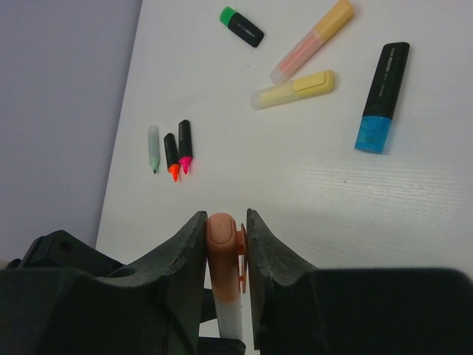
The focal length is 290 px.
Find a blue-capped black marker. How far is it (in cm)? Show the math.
Location: (378, 112)
Endpoints: (368, 152), (396, 43)
Size in the image = sqrt((396 - 368)**2 + (152 - 43)**2) = 113 px
Actual size ~ 10.4 cm
Depth = focal length * actual size / size in the image = 290 * 10.4 / 113 = 26.7 cm
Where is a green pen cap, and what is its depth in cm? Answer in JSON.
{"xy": [227, 12], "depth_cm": 45.2}
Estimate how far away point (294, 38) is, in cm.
36.9
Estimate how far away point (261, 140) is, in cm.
38.5
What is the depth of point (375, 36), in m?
0.293
